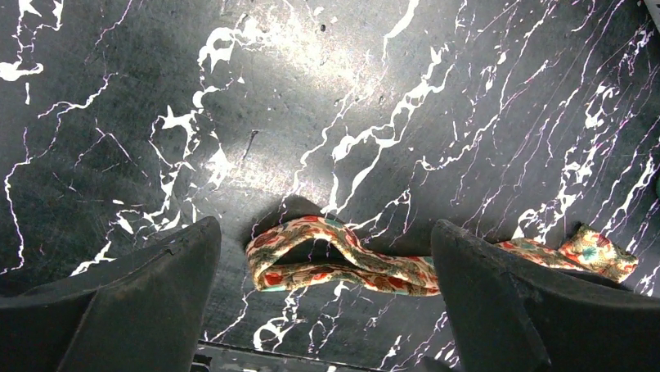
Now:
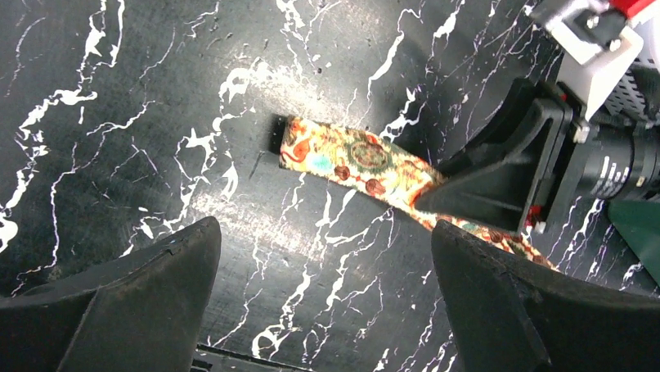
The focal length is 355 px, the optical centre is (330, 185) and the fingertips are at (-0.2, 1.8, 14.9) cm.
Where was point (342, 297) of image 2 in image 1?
[351, 286]
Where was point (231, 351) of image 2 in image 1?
[231, 345]
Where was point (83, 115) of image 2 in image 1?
[30, 94]
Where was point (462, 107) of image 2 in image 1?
[498, 69]
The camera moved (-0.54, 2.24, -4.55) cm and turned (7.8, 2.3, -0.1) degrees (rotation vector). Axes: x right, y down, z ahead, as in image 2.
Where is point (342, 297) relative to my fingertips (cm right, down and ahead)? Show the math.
In image 1: (351, 286)
Lens distortion: small
With the camera's turn undone = (351, 286) rotated by (-7.8, -2.3, 0.1) degrees = (337, 341)
Shift in y = 341 - 297 = 44 px
Pixels from centre = 341 - 185 = 156 px
Depth = (focal length * move down - pixels from centre * move ahead) / shift = (355 * 2.24 - 156 * (-4.55)) / 44 = (795.2 - (-709.8)) / 44 = 1505 / 44 = 34.2 cm
Right of the camera = (x - centre x) * depth / focal length = (342 - 330) * 34.2 / 355 = 1.2 cm
Down from the camera = (y - centre y) * depth / focal length = (297 - 185) * 34.2 / 355 = 10.8 cm
Offset = (right, down, depth) - fingertips = (1.2, 10.8, 34.2) - (-0.2, 1.8, 14.9) = (1.4, 9.0, 19.3) cm
Between the fingers? no
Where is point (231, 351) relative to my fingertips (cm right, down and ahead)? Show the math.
In image 1: (231, 345)
Lens distortion: small
With the camera's turn undone = (231, 345) rotated by (-7.8, -2.3, 0.1) degrees = (207, 410)
Shift in y = 410 - 351 = 59 px
Pixels from centre = 410 - 185 = 225 px
Depth = (focal length * move down - pixels from centre * move ahead) / shift = (355 * 2.24 - 225 * (-4.55)) / 59 = (795.2 - (-1023.75)) / 59 = 1818.95 / 59 = 30.8 cm
Right of the camera ~ -8.6 cm
Down from the camera ~ 14.6 cm
Offset = (right, down, depth) - fingertips = (-8.6, 14.6, 30.8) - (-0.2, 1.8, 14.9) = (-8.4, 12.8, 15.9) cm
Between the fingers? no
